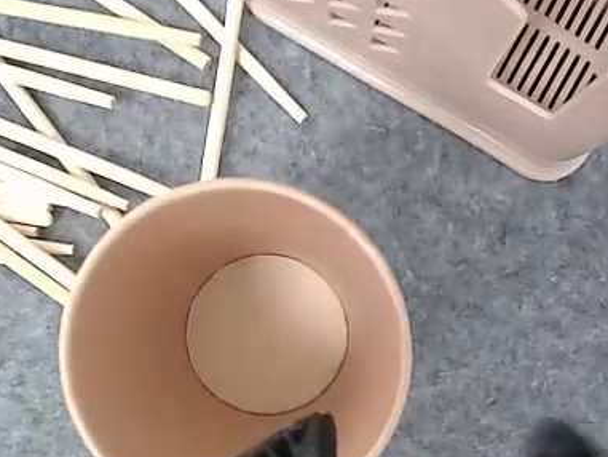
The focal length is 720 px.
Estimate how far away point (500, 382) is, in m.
0.275
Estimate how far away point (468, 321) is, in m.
0.273
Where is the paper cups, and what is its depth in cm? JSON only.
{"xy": [252, 339], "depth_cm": 25.6}
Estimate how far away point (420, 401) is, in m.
0.273
